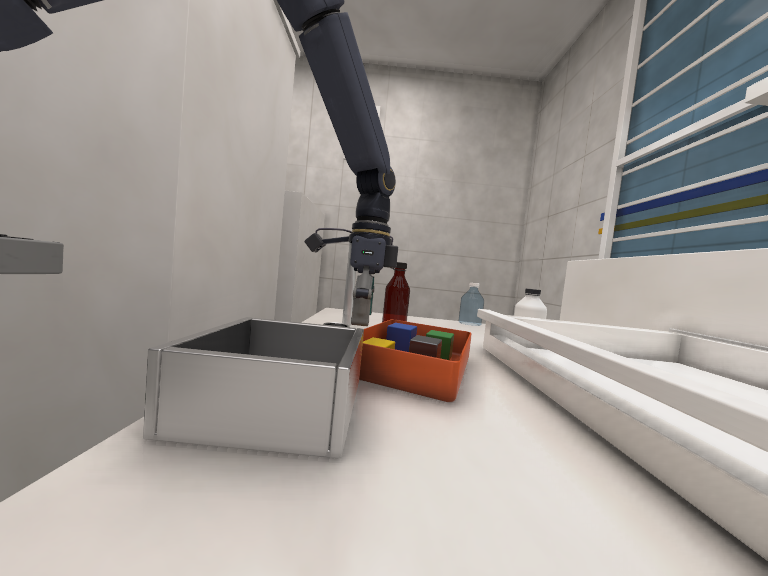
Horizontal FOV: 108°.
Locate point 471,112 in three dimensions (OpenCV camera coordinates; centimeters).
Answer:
(70.8, -141.9, 227.7)

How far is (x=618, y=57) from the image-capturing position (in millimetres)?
1475

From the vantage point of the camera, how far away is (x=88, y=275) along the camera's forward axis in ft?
2.29

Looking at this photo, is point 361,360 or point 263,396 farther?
point 361,360

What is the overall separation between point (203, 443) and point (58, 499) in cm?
7.1

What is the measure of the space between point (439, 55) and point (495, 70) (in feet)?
1.53

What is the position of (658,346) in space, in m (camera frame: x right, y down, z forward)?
(0.562, 0.120, 0.576)

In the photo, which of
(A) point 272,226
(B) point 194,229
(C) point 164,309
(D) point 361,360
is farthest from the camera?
(A) point 272,226

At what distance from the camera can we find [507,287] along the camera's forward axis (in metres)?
2.35

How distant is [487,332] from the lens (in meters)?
0.59

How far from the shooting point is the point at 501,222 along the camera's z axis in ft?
7.62

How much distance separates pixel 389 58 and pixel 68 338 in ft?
8.37

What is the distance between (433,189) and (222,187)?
1772 mm

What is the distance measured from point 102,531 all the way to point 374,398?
22.1 centimetres

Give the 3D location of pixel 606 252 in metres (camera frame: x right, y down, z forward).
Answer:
(1.072, -0.171, 1.357)

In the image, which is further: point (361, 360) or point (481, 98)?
point (481, 98)

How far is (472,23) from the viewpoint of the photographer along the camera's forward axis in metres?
1.82

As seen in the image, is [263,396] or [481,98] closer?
[263,396]

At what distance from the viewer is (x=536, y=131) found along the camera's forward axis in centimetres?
227.0

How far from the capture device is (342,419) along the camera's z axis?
0.21 meters

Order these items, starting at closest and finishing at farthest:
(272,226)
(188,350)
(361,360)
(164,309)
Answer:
(188,350)
(361,360)
(164,309)
(272,226)

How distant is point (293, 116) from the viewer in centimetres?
227.9

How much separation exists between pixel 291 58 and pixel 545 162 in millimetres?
1809
